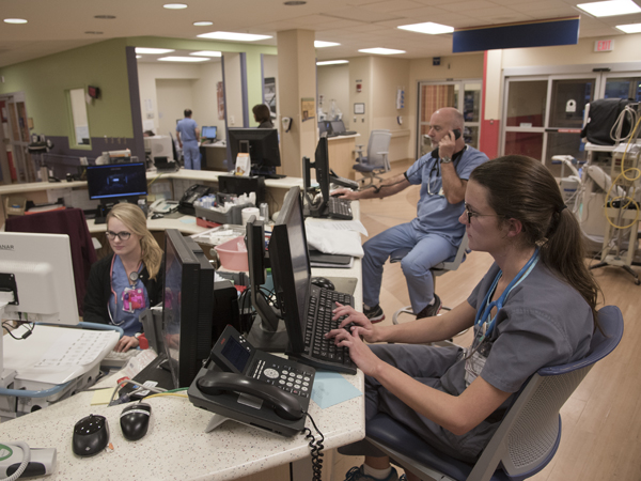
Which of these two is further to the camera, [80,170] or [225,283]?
[80,170]

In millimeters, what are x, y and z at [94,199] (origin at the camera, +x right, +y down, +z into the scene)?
(-1927, -351, 4016)

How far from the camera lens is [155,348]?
164 centimetres

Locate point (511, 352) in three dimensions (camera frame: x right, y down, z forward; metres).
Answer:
(0.45, 0.26, 1.11)

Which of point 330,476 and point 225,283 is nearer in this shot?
point 225,283

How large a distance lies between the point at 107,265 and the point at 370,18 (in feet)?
16.1

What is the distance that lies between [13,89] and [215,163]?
5.08 metres

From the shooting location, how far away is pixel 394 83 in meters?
11.8

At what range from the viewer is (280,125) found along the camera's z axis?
6.93 metres

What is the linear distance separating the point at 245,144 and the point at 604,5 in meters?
4.45

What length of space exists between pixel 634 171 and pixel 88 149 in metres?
8.42

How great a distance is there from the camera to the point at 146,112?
38.4 feet

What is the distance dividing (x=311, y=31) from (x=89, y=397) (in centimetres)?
630

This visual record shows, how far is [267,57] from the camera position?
9.80 meters

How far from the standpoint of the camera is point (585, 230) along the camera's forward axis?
5.09 m

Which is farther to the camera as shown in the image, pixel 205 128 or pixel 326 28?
pixel 205 128

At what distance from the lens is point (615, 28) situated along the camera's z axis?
23.1 ft

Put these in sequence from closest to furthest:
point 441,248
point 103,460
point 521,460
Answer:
point 103,460, point 521,460, point 441,248

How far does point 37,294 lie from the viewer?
56.5 inches

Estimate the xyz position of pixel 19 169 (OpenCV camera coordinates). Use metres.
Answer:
(-7.37, -1.74, 11.54)

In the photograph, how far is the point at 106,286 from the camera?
2.23m

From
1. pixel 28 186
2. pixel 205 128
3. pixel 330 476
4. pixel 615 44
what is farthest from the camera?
pixel 205 128

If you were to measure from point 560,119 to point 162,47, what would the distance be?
7.25 m
